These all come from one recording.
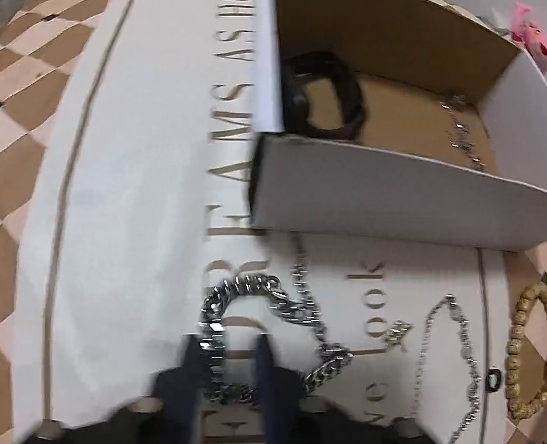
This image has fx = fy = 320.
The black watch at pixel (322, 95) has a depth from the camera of 17.6 centimetres.
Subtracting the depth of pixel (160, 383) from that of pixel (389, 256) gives 6.4 centimetres.
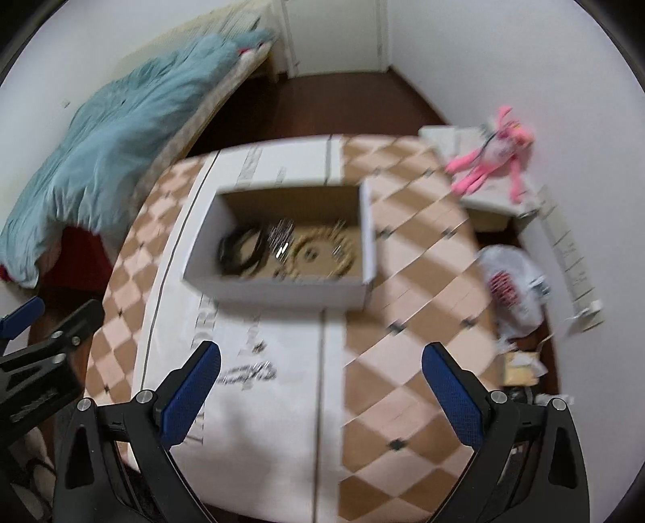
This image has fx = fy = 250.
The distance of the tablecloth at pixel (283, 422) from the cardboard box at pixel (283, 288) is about 13.3 centimetres.
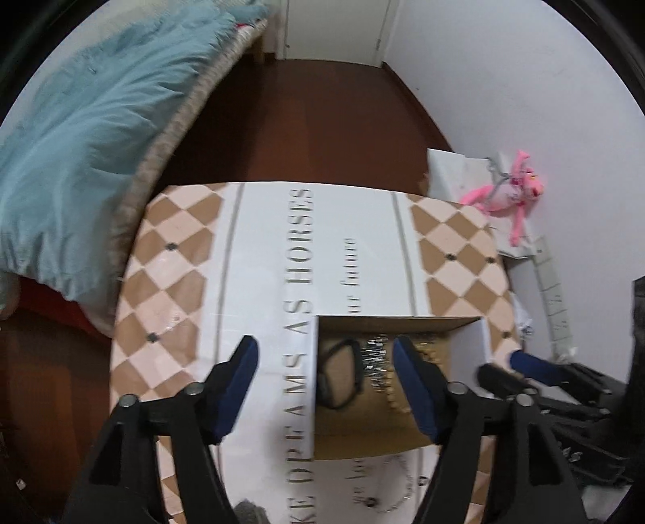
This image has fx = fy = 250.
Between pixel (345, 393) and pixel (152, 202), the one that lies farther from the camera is pixel (152, 202).
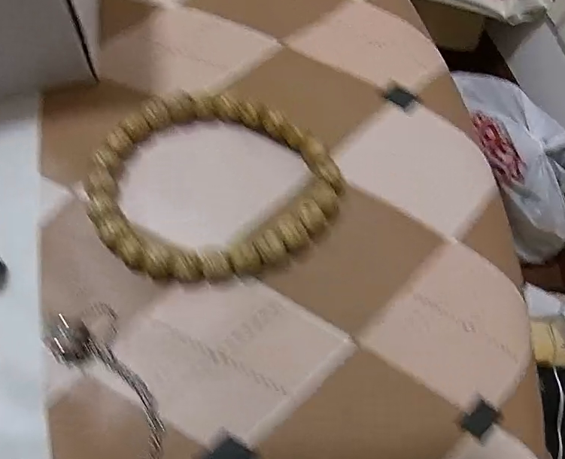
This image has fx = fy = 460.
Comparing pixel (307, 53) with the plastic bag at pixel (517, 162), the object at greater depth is the plastic bag at pixel (517, 162).
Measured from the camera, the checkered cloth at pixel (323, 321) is 13.8 centimetres away.
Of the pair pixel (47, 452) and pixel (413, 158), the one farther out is pixel (413, 158).
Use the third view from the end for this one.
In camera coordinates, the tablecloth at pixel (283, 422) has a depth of 20.8 centimetres.
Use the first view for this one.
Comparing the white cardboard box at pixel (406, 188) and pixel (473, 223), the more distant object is pixel (473, 223).
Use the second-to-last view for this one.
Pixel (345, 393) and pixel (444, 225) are 27.8 centimetres apart.
